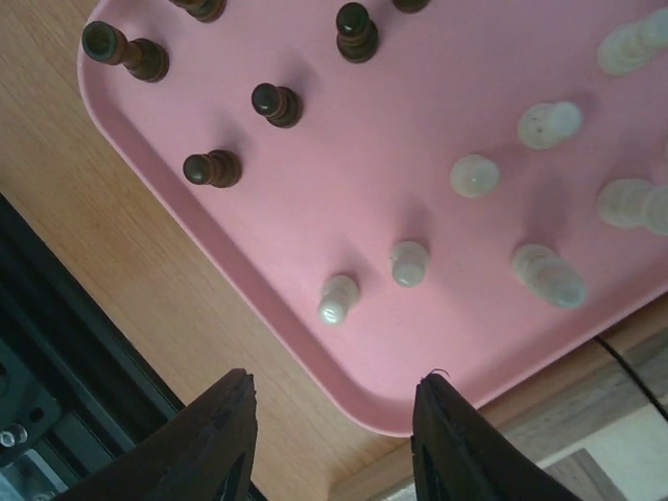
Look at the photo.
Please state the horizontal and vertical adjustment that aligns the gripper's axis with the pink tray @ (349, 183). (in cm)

0.3 centimetres right, 2.4 centimetres up

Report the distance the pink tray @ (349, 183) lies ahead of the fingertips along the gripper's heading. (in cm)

9.1 centimetres

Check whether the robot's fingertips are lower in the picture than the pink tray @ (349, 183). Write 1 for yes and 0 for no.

1

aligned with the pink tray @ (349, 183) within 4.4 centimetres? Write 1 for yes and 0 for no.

1

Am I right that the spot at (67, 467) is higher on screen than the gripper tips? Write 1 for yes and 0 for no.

0

